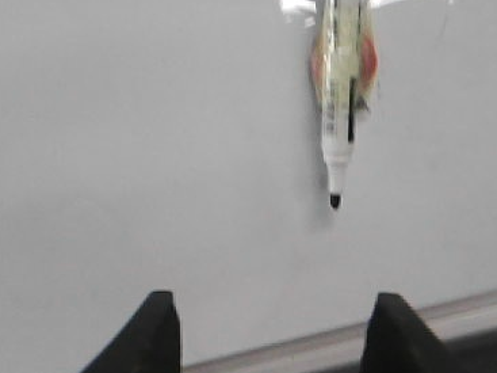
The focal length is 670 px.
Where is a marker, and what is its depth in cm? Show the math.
Location: (343, 60)
Edges: (317, 40), (371, 40)
Size in pixels = 371 - 317 = 54 px
Real size: about 2.4 cm
Depth = focal length * real size / size in pixels = 670 * 2.4 / 54 = 29.8 cm
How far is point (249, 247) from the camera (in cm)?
31.7
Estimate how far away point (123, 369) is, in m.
0.085
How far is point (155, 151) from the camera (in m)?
0.308
